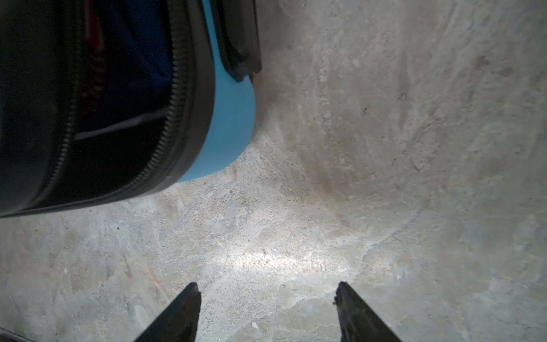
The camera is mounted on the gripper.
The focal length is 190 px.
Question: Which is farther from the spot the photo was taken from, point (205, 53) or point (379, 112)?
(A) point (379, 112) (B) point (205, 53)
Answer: (A)

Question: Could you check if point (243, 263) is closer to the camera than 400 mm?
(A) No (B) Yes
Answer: (B)

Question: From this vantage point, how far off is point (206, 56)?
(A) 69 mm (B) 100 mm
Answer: (A)

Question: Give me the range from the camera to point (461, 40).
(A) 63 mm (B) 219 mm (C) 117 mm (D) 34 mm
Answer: (C)

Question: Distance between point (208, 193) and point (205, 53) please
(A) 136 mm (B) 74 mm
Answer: (A)

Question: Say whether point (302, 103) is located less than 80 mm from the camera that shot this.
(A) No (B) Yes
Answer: (A)

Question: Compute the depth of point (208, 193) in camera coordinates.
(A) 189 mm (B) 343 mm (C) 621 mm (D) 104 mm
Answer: (A)

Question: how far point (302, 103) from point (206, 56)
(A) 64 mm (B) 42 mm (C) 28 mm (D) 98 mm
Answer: (D)

